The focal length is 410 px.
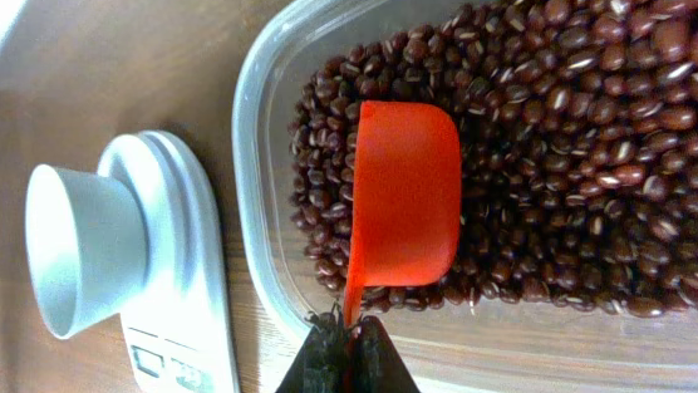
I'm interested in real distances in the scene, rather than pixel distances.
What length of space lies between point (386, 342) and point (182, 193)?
0.233 meters

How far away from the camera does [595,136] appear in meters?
0.108

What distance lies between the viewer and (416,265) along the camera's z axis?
4.21 inches

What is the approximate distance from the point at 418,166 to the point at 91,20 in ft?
1.624

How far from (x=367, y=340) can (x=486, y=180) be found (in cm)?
7.0

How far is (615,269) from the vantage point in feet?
0.353

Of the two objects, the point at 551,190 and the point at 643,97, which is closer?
the point at 643,97

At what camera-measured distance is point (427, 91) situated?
12.9 centimetres

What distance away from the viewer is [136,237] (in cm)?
27.8

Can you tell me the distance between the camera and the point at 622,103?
4.01 inches

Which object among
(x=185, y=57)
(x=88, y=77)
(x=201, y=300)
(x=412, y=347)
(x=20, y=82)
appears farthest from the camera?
(x=20, y=82)

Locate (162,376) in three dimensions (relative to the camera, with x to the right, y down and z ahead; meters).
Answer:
(-0.152, 0.146, 0.337)

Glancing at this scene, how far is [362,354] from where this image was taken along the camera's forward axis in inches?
3.04

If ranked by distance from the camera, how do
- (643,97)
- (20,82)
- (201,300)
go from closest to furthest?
(643,97)
(201,300)
(20,82)

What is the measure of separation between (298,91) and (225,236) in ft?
0.568

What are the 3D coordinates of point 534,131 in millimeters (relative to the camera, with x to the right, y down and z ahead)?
(54, -19, 116)

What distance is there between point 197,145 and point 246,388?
181 millimetres

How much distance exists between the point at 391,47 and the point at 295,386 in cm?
10.8

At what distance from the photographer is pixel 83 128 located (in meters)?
0.481

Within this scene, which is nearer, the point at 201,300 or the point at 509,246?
the point at 509,246

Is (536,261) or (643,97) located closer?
(643,97)

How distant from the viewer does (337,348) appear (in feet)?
0.253

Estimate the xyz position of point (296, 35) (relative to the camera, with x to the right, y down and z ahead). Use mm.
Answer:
(-17, -53, 132)
